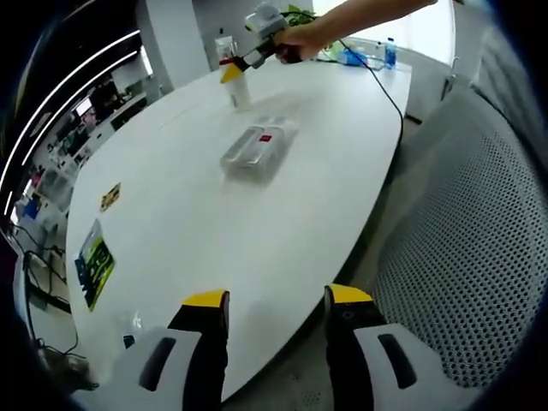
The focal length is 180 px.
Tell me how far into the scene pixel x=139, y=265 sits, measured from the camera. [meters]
around 0.171m

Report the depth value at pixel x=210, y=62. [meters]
around 2.310m

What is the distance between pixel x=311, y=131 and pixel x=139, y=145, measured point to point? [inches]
around 18.2in

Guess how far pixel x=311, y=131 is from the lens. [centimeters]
around 27.7cm

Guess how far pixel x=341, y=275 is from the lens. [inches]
around 5.8in

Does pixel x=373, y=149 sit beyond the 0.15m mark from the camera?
yes

